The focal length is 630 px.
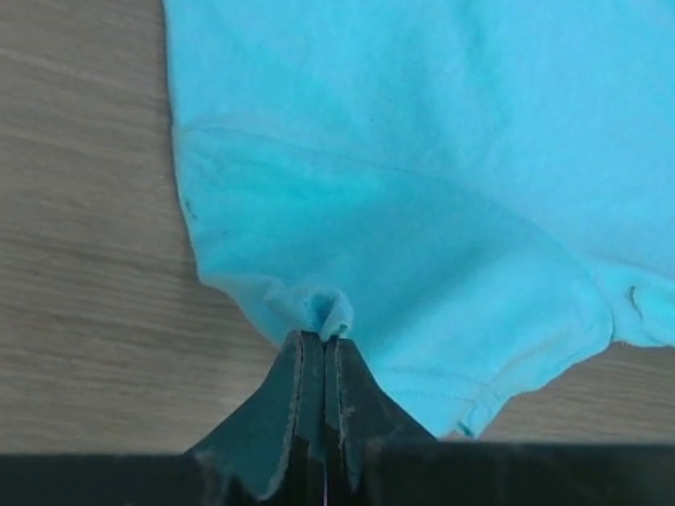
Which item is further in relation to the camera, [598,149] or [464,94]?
[598,149]

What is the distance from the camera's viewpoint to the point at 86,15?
0.26m

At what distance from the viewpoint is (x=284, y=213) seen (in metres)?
0.27

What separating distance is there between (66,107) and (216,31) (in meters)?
0.07

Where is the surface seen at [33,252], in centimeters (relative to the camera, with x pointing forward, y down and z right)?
(24.2, 0.0, -11.7)

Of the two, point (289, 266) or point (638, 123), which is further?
point (638, 123)

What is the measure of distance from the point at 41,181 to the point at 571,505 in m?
0.25

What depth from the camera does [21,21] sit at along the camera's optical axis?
24.8cm

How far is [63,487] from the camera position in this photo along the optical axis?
0.106 ft

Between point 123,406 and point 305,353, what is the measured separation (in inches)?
5.94

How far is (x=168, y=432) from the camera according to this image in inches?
9.85

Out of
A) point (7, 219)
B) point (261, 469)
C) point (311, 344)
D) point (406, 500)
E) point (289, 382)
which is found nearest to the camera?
point (406, 500)

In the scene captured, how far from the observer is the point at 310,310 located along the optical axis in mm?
155

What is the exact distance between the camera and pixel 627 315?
309 mm

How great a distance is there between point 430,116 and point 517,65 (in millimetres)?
55

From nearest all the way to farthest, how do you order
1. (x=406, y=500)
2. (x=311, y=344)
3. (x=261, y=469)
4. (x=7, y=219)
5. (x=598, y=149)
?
(x=406, y=500), (x=261, y=469), (x=311, y=344), (x=7, y=219), (x=598, y=149)

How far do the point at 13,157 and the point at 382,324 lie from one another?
15.6cm

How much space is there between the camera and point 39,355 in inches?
9.39

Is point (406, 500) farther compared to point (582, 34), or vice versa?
point (582, 34)

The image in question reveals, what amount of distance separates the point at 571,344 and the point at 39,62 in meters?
0.25

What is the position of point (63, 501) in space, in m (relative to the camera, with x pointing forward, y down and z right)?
(0.032, 0.013, -0.014)

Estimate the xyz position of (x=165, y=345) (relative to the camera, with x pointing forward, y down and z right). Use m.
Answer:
(0.253, 0.037, -0.069)

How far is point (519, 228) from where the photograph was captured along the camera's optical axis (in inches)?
11.47
